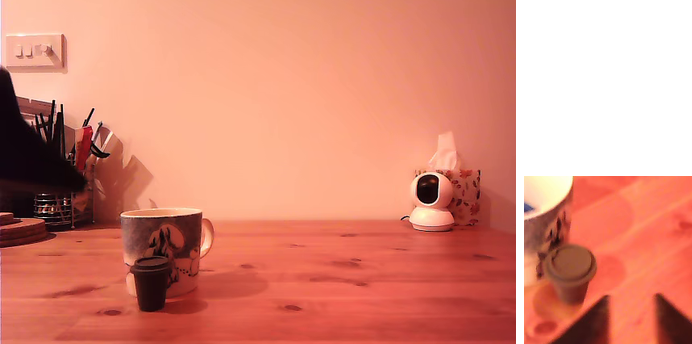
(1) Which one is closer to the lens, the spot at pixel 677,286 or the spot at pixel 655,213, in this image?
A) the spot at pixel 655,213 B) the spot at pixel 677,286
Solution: B
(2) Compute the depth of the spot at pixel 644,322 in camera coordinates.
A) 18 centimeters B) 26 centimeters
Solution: B
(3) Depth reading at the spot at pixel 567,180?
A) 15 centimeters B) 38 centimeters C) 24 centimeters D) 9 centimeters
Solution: C
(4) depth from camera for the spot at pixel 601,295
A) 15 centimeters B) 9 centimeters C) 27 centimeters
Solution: C
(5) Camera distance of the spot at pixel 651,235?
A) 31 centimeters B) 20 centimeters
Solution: A
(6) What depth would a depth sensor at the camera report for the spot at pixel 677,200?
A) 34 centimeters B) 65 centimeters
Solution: A
